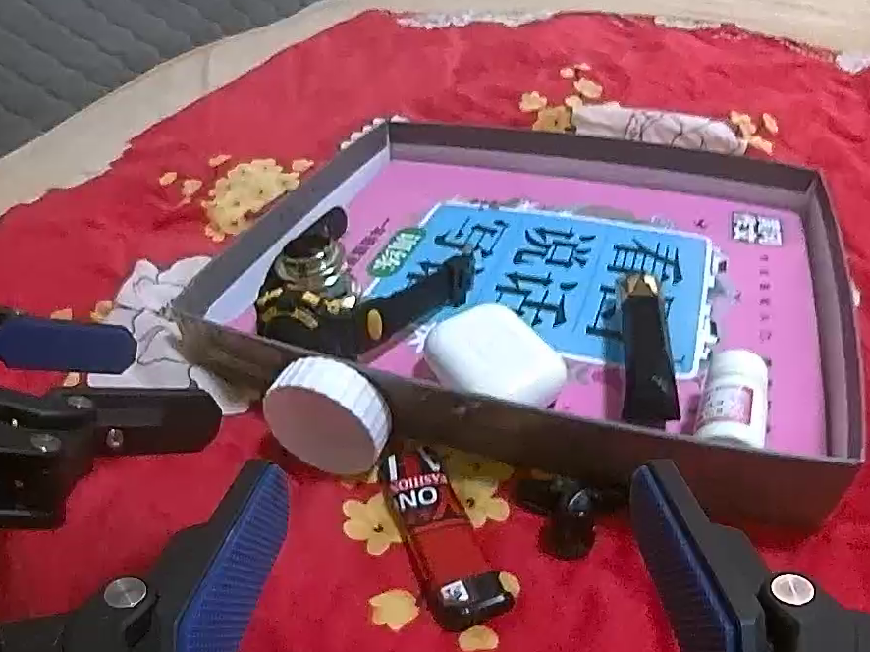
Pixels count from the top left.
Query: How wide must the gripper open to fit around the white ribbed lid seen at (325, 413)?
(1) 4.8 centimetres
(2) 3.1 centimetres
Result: 1
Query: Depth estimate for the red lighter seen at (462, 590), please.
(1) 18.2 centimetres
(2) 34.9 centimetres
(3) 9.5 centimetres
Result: 1
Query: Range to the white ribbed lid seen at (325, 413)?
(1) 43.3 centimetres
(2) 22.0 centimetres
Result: 2
